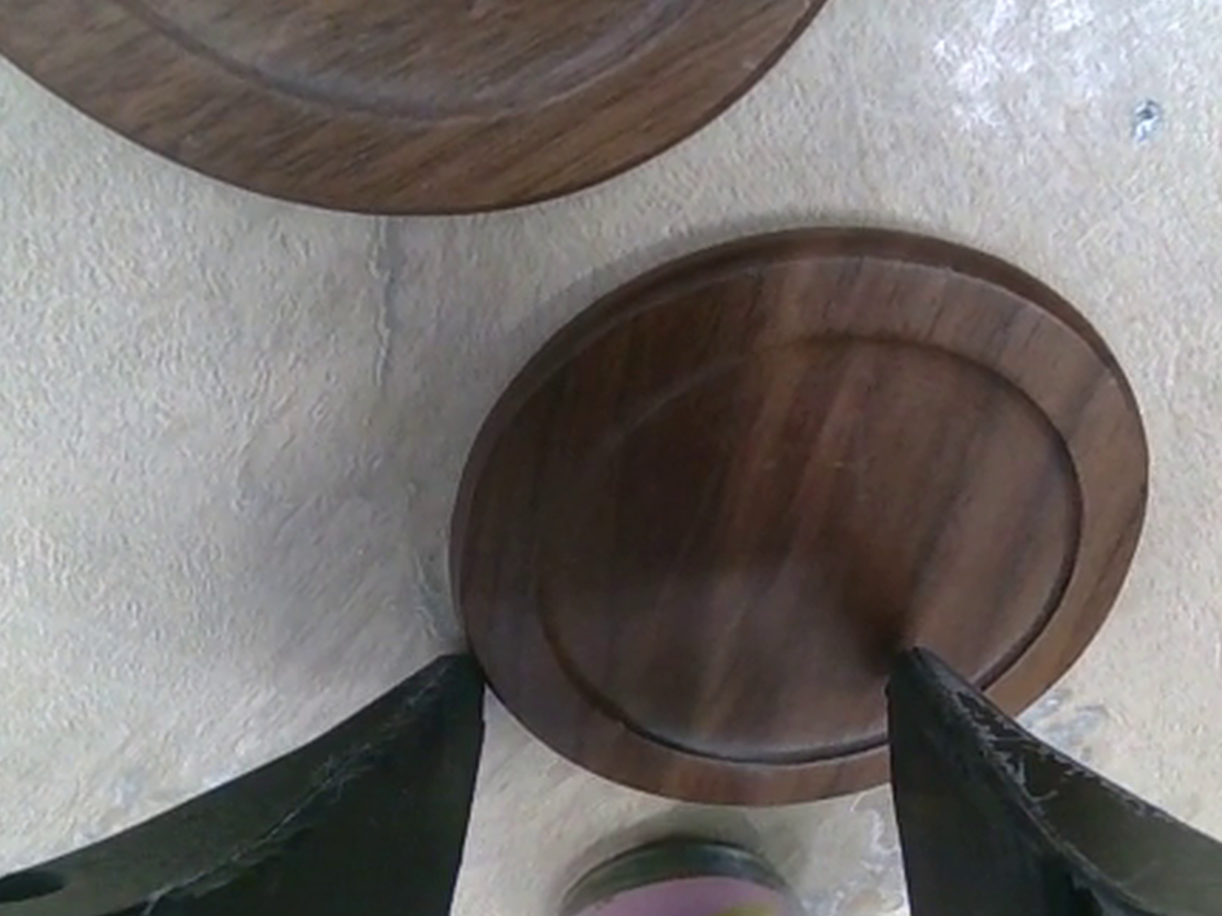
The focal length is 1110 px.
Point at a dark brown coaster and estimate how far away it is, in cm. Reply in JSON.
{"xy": [817, 452], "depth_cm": 12.9}
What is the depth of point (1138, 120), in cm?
11.9
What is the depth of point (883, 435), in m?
0.129
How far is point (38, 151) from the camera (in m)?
0.103
